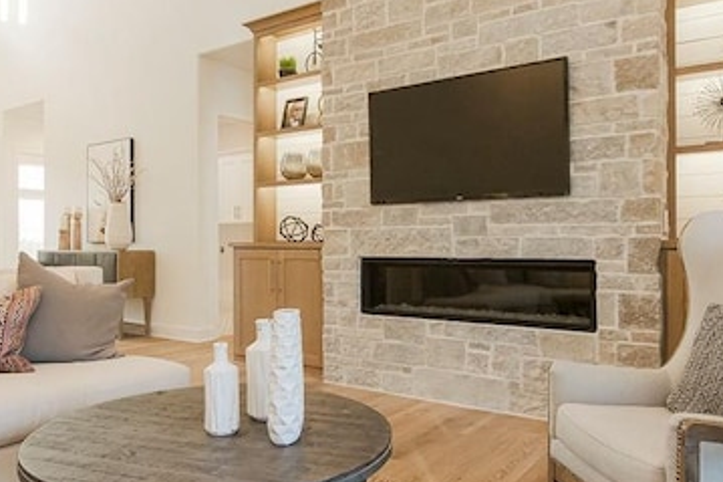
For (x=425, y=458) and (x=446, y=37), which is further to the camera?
(x=446, y=37)

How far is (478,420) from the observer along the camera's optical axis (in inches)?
134

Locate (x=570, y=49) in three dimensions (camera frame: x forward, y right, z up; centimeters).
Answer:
(334, 111, 102)

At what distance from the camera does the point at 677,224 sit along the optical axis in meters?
3.54

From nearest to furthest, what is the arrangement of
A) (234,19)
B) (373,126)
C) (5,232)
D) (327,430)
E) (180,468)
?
(180,468) → (327,430) → (373,126) → (234,19) → (5,232)

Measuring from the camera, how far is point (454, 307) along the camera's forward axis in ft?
12.5

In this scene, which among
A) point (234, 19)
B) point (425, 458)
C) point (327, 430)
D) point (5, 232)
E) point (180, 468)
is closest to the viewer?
point (180, 468)

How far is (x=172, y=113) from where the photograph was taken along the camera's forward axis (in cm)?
601

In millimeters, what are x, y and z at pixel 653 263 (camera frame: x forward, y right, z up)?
(3126, 1433, -107)

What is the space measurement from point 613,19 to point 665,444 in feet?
7.82

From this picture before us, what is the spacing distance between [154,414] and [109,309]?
1041mm

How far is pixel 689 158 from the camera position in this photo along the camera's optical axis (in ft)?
11.5

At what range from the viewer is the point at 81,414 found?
5.76 ft

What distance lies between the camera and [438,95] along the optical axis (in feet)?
12.4

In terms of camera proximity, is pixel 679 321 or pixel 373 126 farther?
pixel 373 126

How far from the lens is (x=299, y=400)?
153 cm

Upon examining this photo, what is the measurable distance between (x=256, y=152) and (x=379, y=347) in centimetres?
203

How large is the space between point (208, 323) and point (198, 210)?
109 cm

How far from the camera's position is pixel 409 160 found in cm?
388

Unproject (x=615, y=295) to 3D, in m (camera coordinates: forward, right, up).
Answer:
(3.22, 1.29, -0.28)

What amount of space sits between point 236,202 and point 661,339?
5.07 meters

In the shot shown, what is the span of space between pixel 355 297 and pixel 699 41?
2.50 m

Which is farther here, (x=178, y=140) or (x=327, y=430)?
(x=178, y=140)
